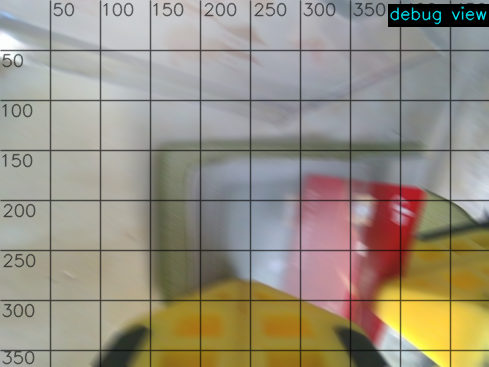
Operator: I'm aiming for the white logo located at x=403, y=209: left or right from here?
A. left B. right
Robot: B. right
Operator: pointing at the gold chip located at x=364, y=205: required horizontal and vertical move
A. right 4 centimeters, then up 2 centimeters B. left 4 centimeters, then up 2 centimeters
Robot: A. right 4 centimeters, then up 2 centimeters
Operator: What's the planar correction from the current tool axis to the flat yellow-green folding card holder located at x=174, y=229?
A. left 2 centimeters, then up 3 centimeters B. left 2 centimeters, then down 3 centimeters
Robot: A. left 2 centimeters, then up 3 centimeters
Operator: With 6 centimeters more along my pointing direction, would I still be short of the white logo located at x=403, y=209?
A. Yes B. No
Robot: B. No
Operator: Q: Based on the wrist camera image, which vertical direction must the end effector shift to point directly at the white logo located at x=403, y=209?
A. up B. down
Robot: A. up
